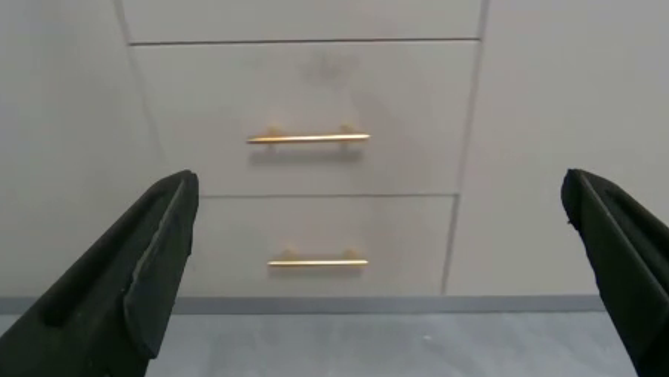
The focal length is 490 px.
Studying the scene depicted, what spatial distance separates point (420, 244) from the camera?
0.78m

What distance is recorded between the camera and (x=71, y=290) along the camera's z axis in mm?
83

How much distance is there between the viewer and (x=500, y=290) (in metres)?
0.86

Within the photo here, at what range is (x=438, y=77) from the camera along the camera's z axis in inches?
23.42

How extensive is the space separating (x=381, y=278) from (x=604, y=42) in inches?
19.53

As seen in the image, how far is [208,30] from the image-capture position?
562mm

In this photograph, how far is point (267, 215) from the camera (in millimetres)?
746

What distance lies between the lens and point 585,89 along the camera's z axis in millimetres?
604

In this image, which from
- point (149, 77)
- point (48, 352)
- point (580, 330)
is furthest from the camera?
point (580, 330)

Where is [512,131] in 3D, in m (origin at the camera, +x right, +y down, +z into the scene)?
(0.239, -0.077, 0.644)

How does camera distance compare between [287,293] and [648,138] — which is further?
[287,293]

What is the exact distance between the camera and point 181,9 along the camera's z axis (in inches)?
21.46

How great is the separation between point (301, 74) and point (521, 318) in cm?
56.7

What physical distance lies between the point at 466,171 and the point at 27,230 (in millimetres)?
694

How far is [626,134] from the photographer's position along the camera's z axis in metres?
0.65

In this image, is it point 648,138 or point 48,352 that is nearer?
point 48,352

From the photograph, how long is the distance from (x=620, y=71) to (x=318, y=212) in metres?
0.45

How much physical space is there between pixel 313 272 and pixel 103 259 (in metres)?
0.76

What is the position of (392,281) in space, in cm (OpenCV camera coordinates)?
(10.3, 16.4, 85.3)

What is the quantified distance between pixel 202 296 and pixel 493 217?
20.82 inches

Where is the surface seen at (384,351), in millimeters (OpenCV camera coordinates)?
(84, 268, 793)

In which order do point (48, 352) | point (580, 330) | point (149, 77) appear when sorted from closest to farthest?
point (48, 352), point (149, 77), point (580, 330)

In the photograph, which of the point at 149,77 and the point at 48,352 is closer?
the point at 48,352
